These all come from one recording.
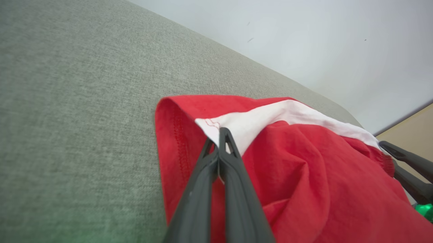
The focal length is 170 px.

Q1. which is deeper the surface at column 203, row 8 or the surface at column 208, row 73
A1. the surface at column 203, row 8

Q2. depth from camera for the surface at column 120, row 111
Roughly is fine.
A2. about 101 millimetres

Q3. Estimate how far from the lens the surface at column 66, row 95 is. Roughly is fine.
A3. about 88 millimetres

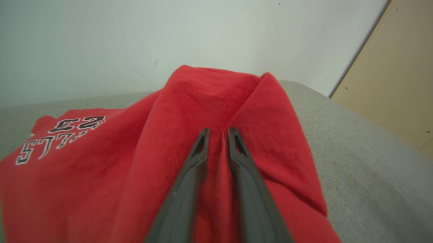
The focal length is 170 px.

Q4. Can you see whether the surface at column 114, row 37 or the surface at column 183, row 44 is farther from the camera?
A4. the surface at column 183, row 44

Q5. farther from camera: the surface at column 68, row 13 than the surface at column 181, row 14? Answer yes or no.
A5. no

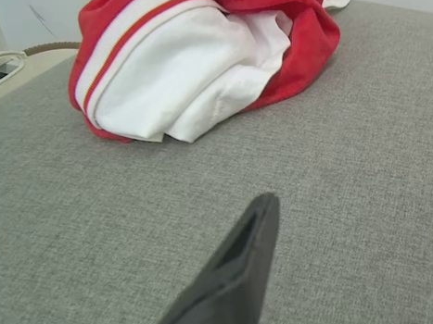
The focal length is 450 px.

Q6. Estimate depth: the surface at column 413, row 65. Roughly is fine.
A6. about 286 millimetres

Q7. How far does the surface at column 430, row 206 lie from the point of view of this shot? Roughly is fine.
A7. about 187 millimetres

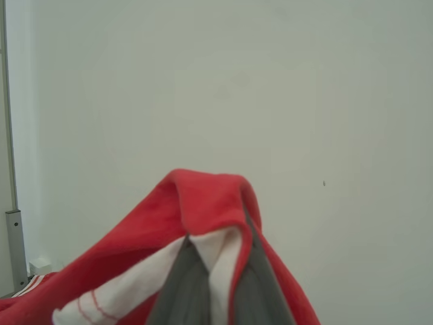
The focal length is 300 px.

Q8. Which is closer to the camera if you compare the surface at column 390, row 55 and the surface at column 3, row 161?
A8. the surface at column 390, row 55

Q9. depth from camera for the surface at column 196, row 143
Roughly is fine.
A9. about 614 millimetres

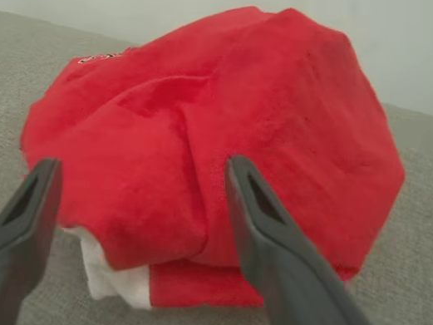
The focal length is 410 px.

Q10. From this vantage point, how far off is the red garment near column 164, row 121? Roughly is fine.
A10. about 159 millimetres

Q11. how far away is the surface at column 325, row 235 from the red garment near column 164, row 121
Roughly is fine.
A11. about 71 millimetres

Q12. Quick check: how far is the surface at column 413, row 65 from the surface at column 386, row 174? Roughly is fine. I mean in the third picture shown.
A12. about 118 millimetres

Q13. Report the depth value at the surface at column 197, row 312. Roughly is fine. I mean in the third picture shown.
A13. about 78 millimetres

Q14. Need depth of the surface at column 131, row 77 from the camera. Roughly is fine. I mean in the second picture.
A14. about 391 millimetres

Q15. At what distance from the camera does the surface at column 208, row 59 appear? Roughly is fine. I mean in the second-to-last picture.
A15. about 578 millimetres

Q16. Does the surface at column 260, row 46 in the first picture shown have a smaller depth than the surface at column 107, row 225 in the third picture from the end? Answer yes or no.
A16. no

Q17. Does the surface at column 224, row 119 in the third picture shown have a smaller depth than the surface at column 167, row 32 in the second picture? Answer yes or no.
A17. yes

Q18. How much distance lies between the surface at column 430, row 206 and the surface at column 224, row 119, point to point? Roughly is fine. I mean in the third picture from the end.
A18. about 122 millimetres

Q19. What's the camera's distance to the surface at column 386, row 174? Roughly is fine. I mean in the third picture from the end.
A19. about 206 millimetres

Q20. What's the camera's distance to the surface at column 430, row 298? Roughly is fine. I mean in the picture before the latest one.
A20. about 367 millimetres

